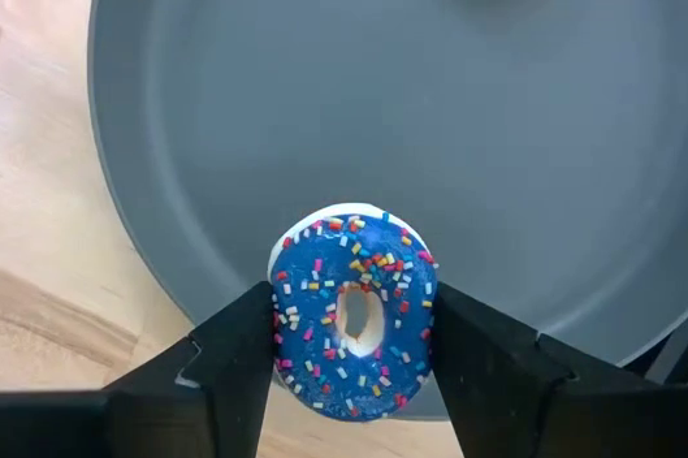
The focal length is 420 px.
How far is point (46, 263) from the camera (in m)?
0.147
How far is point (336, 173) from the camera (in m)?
0.138
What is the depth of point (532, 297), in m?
0.142
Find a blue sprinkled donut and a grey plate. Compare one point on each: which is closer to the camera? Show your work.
Blue sprinkled donut: pixel (350, 253), depth ≈ 9.5 cm
Grey plate: pixel (520, 119), depth ≈ 13.5 cm
Depths: 9.5 < 13.5
Closer: blue sprinkled donut
